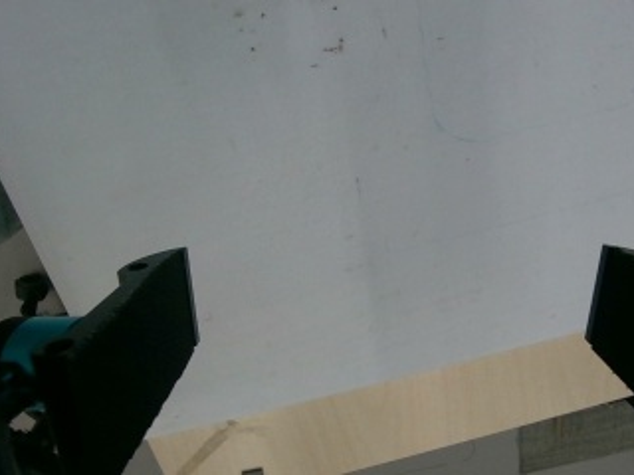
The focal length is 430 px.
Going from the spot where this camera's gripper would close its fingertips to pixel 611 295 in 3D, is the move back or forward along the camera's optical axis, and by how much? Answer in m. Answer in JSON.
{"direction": "back", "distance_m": 0.023}

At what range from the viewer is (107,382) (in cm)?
6.9

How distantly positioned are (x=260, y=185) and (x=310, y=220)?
0.05 m

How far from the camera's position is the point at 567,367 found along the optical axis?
0.43 meters

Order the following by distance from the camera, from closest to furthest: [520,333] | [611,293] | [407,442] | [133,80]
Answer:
1. [611,293]
2. [133,80]
3. [520,333]
4. [407,442]

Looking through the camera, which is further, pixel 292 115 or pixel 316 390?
pixel 316 390

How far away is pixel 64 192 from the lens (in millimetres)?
314

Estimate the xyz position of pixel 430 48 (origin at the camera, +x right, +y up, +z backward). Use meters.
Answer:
(0.081, 0.134, -0.300)

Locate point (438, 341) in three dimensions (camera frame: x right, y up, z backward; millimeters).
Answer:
(110, -93, -380)

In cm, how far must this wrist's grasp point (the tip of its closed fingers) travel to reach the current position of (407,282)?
25.5

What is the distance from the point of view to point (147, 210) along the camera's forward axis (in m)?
0.32

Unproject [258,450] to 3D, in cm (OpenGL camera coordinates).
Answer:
(-5.7, -21.1, -42.9)

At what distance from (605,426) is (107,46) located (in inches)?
63.89

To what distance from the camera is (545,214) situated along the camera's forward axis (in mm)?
348

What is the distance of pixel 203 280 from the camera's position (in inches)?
13.51

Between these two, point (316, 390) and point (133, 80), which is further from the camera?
point (316, 390)

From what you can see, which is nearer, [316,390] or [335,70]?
[335,70]

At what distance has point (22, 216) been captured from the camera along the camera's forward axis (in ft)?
1.04

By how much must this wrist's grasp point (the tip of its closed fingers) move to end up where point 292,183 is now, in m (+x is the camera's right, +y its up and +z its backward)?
(-0.034, 0.047, -0.212)

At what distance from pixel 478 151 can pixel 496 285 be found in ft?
0.40

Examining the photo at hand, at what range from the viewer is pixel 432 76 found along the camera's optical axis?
30.6cm

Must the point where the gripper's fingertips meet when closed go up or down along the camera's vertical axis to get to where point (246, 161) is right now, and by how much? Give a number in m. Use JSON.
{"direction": "up", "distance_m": 0.062}

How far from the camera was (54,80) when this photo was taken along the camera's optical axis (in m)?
0.29

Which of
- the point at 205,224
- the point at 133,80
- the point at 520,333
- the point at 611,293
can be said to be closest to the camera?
the point at 611,293

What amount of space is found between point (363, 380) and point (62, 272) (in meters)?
0.26

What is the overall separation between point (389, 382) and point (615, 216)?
9.96 inches

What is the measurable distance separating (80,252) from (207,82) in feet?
0.52
